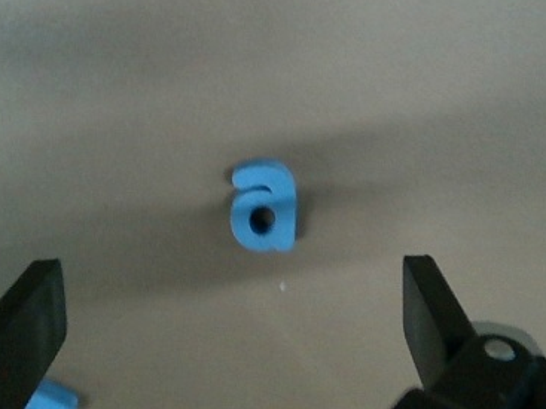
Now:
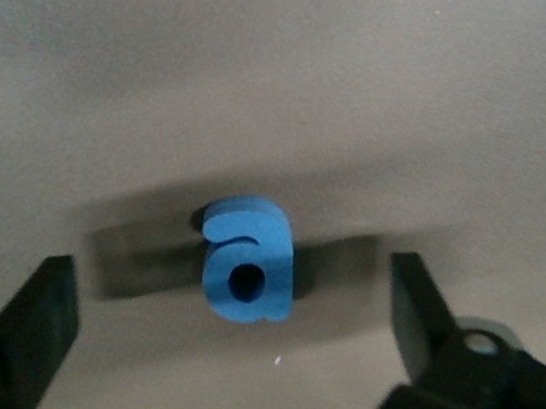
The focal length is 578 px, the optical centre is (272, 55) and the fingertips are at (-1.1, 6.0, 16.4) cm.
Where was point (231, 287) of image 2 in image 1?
[250, 224]
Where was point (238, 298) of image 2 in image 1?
[255, 232]
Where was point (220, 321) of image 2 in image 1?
[241, 250]
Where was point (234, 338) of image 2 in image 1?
[250, 265]
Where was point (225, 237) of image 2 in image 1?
[247, 185]
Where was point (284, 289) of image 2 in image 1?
[290, 226]
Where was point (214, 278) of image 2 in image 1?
[238, 217]
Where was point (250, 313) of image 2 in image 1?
[264, 244]
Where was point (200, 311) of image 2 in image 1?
[225, 240]
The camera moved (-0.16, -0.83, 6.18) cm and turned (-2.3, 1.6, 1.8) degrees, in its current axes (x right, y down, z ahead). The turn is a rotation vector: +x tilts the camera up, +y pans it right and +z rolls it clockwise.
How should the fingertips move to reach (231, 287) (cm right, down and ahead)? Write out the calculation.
Same point in image 1: (250, 224)
Lens distortion: small
Without the rotation = (250, 224) rotated by (2.3, -1.6, -1.8) degrees = (239, 200)
Disparity in y = 200 − 287 = -87 px
Pixels from centre = 200 − 55 = 145 px
Depth = (focal length × move down − pixels from centre × move ahead) / disparity = (578 × (-0.83) − 145 × 6.18) / (-87) = (-479.74 − 896.1) / (-87) = -1375.84 / (-87) = 15.8 cm
Right of the camera = (x − centre x) × depth / focal length = (231 − 272) × 15.8 / 578 = -1.1 cm
Down from the camera = (y − centre y) × depth / focal length = (287 − 55) × 15.8 / 578 = 6.3 cm
Offset = (right, down, depth) − fingertips = (-1.1, 6.3, 15.8) − (-1.1, 6.0, 16.4) = (0.0, 0.3, -0.6) cm
Between the fingers? yes
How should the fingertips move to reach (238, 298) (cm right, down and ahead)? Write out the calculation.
Same point in image 1: (255, 232)
Lens distortion: small
Without the rotation = (255, 232) rotated by (2.3, -1.6, -1.8) degrees = (244, 208)
Disparity in y = 208 − 298 = -90 px
Pixels from centre = 208 − 55 = 153 px
Depth = (focal length × move down − pixels from centre × move ahead) / disparity = (578 × (-0.83) − 153 × 6.18) / (-90) = (-479.74 − 945.54) / (-90) = -1425.28 / (-90) = 15.8 cm
Right of the camera = (x − centre x) × depth / focal length = (238 − 272) × 15.8 / 578 = -0.9 cm
Down from the camera = (y − centre y) × depth / focal length = (298 − 55) × 15.8 / 578 = 6.6 cm
Offset = (right, down, depth) − fingertips = (-0.9, 6.6, 15.8) − (-1.1, 6.0, 16.4) = (0.2, 0.6, -0.6) cm
Between the fingers? yes
